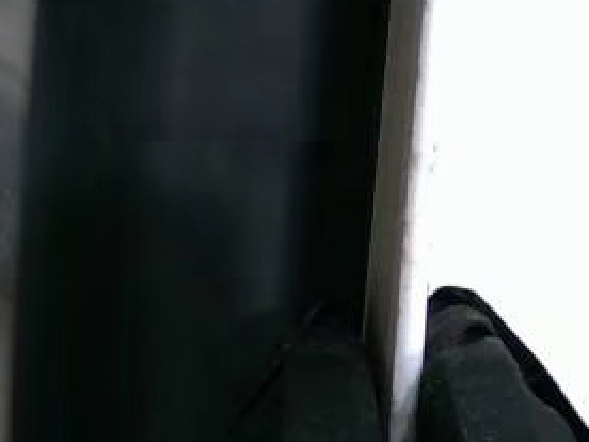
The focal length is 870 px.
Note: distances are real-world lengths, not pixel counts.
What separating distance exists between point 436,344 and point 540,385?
10 millimetres

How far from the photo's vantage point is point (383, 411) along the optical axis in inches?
3.03

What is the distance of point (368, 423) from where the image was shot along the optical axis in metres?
0.07

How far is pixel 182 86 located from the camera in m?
0.14

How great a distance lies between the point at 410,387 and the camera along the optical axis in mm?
77

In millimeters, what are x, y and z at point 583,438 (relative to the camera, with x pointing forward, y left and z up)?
(79, -27, -20)

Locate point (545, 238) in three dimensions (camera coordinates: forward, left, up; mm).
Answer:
(130, -38, -3)

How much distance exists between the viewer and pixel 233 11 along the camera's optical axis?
142 mm

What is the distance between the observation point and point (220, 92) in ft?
0.47

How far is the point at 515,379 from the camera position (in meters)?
0.07

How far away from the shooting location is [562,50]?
132mm

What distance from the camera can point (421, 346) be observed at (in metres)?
0.08

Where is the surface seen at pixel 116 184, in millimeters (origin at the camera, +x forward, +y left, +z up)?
(141, 29, 6)
